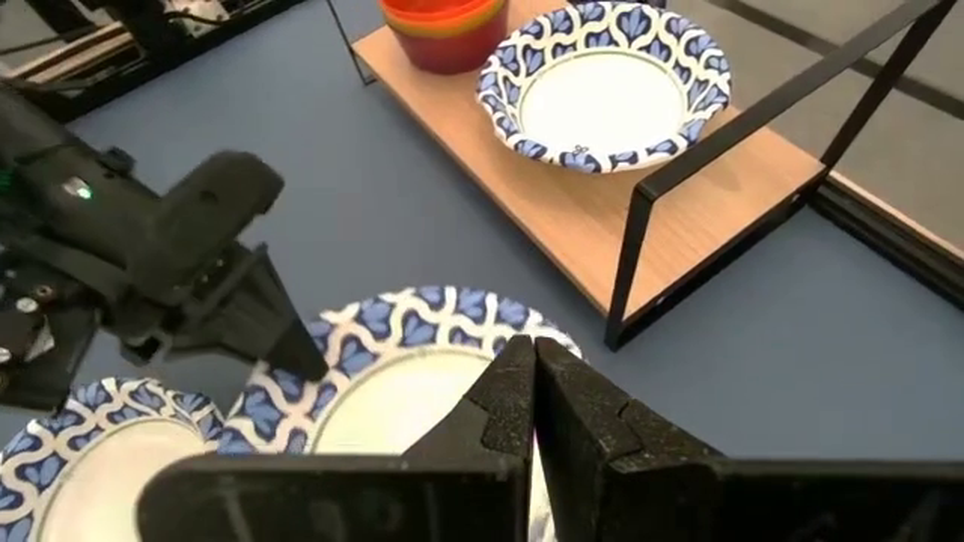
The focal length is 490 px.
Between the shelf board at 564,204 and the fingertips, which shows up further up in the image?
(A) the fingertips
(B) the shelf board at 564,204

(B)

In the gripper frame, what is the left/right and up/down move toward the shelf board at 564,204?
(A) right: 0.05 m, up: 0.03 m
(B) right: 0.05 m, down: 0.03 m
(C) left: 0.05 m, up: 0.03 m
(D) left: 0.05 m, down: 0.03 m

(B)

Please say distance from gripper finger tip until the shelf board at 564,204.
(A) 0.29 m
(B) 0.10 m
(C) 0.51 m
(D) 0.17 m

(A)

